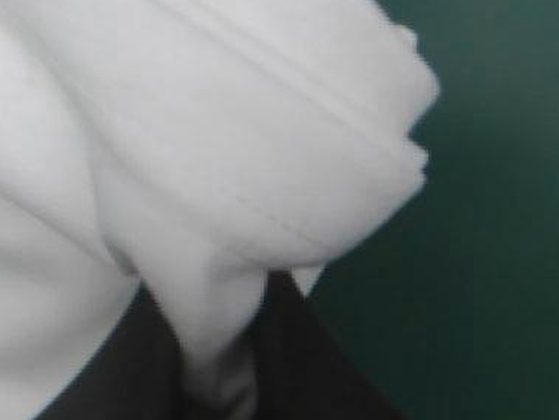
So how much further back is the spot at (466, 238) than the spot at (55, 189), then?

7.9 cm

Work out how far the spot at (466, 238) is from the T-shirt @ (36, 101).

11.5 cm

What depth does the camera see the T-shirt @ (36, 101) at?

10.2 cm

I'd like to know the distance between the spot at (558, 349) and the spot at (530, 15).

8.0 cm

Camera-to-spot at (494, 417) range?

19.6 cm

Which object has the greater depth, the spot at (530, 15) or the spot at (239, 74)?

the spot at (530, 15)

